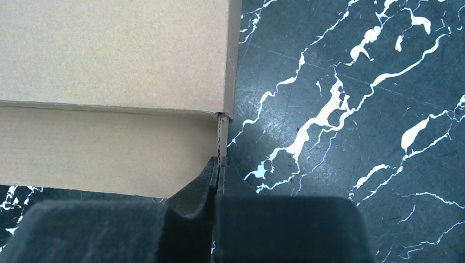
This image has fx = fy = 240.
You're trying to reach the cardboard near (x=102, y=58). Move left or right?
left
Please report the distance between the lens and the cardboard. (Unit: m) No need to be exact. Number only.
0.11
